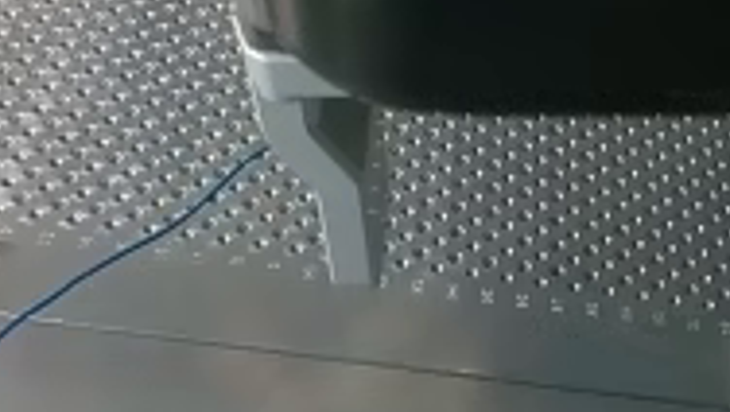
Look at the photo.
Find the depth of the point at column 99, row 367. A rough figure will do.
It's 60 cm away.
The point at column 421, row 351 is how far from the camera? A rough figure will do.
The point at column 421, row 351 sits about 63 cm away.
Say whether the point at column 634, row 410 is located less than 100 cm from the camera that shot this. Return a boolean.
True
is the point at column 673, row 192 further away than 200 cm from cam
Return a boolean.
False
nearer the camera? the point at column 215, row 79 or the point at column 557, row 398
That would be the point at column 557, row 398.
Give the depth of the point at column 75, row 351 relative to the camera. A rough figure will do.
61 cm or so.
